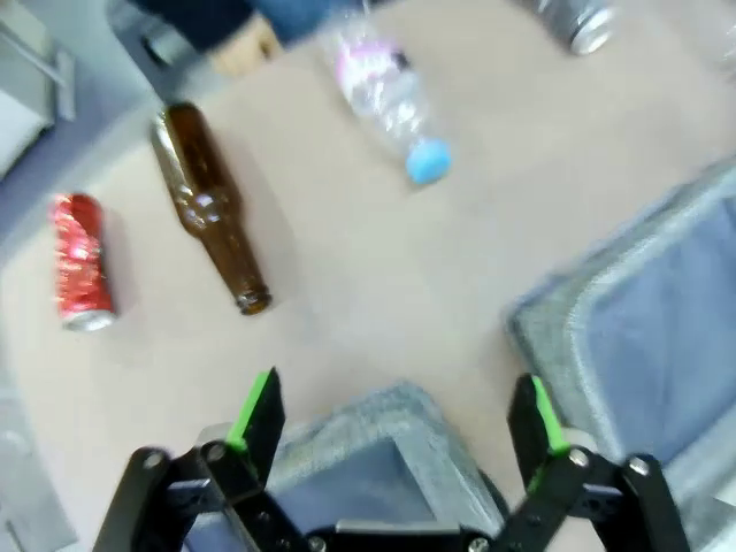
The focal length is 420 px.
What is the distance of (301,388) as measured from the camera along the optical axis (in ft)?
1.020

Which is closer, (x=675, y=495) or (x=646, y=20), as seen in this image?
(x=675, y=495)

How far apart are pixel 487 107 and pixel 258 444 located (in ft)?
1.044

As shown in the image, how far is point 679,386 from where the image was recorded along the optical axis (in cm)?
26.4

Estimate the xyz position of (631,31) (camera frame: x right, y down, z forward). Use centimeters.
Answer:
(27.8, -26.4, 31.8)

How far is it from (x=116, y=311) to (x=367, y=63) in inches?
12.25

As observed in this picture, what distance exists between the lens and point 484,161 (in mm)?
318

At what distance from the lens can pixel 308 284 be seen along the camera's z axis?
322 millimetres

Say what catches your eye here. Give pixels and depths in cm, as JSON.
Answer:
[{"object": "red can", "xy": [81, 262], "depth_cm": 31.4}, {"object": "brown bottle", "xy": [213, 224], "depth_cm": 29.7}]

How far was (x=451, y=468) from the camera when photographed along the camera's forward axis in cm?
19.1

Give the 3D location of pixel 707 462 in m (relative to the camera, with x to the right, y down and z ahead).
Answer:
(0.287, 0.153, 0.242)

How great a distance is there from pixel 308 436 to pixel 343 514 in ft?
0.224

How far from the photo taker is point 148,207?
1.167ft

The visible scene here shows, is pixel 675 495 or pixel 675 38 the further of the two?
pixel 675 38

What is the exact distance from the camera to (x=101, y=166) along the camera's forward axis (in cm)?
127.9

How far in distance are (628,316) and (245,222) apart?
12.58 inches

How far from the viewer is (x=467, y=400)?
0.961 ft
